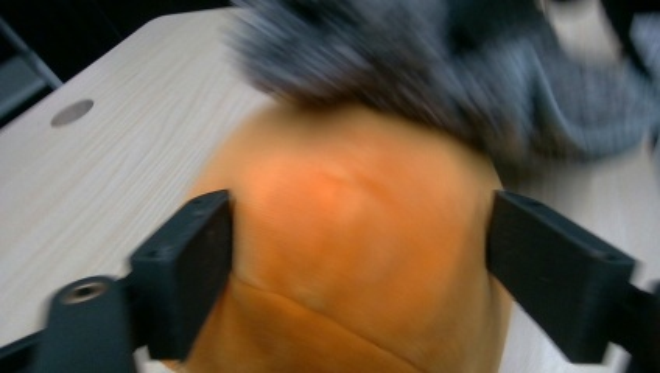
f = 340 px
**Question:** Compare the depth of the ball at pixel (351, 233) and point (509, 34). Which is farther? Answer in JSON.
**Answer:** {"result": "point (509, 34)"}

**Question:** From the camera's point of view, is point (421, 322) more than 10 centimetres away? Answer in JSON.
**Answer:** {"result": false}

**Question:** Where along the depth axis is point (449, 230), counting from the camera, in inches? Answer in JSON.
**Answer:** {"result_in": 3}

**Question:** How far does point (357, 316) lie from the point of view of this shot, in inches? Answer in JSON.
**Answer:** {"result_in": 3}

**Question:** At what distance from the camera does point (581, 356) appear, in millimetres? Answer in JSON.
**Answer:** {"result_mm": 64}

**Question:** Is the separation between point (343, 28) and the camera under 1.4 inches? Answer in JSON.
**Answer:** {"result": false}

